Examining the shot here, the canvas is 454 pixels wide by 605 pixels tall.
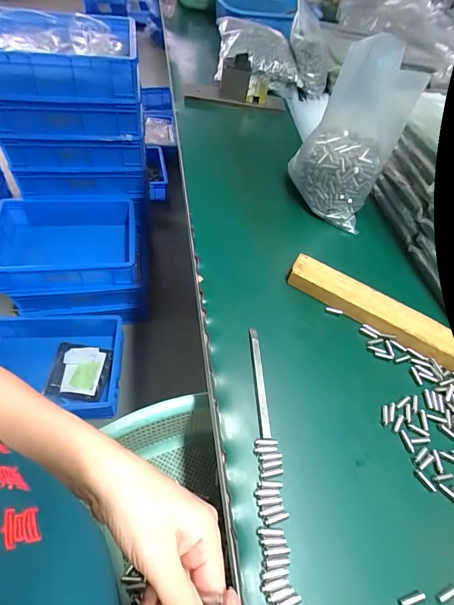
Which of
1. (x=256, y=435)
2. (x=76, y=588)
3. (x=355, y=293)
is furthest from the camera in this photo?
(x=355, y=293)

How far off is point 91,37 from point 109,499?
43.10 inches

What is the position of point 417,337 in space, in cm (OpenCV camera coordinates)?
(21.9, 4.0, 40.4)

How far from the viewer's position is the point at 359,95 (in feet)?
1.584

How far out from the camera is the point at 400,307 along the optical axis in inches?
16.78

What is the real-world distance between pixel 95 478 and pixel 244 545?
0.136 metres

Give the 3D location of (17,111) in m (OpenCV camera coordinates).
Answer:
(-0.551, -0.504, 0.924)

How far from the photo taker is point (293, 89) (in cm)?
76.7

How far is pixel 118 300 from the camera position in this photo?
1.135 m

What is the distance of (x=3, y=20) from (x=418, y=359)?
4.272ft

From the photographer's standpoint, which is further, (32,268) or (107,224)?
(107,224)

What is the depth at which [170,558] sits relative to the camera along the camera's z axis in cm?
21.3

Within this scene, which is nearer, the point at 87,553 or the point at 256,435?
the point at 87,553

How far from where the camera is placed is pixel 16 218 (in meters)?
1.143

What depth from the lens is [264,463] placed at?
0.318m

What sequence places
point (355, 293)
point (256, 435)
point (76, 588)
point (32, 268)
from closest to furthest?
point (76, 588) → point (256, 435) → point (355, 293) → point (32, 268)

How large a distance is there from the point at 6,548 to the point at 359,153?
0.538 metres

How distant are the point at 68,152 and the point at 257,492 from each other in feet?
3.512

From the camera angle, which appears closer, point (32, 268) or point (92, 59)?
point (92, 59)

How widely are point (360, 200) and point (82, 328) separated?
963 mm

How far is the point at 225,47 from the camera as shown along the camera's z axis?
28.34 inches

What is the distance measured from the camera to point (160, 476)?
9.65 inches

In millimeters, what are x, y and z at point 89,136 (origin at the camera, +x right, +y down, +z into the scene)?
(-394, -474, 1005)
